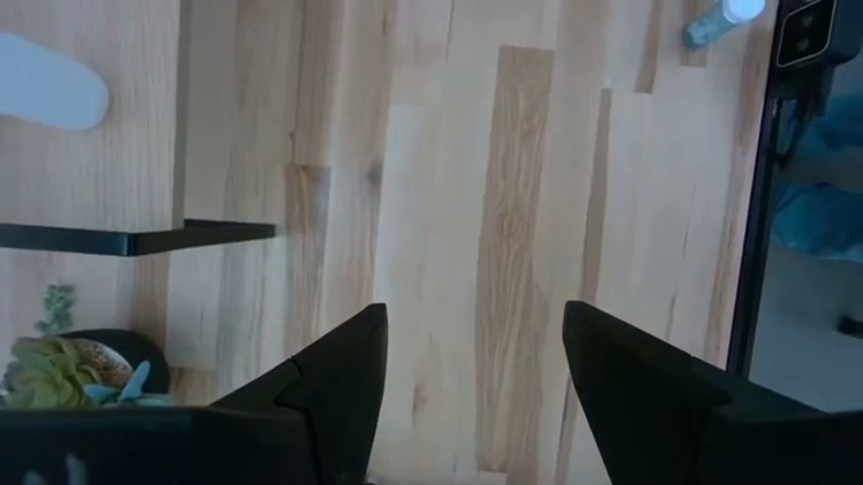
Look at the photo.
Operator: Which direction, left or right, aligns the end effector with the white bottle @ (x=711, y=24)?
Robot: right
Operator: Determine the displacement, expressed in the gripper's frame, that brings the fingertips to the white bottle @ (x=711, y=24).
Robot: right by 20.4 cm, up by 10.4 cm and forward by 28.0 cm
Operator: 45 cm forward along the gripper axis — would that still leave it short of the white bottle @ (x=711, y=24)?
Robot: nope
